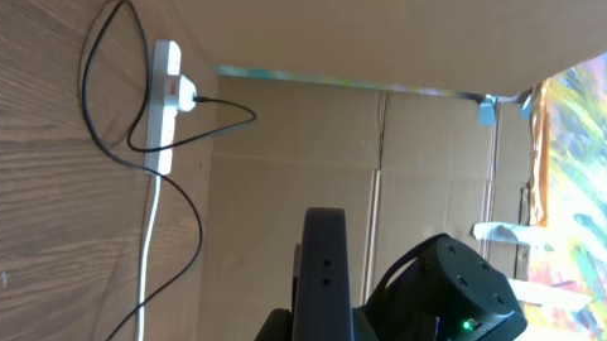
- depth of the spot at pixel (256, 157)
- approximately 1099mm
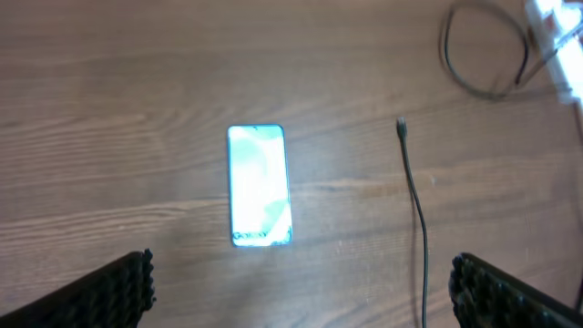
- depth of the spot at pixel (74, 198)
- approximately 349mm
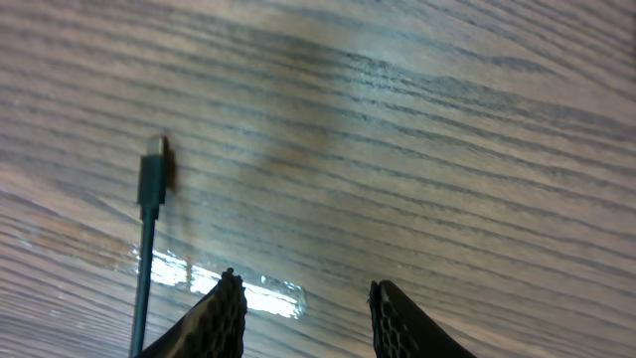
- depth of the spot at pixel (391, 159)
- approximately 138mm
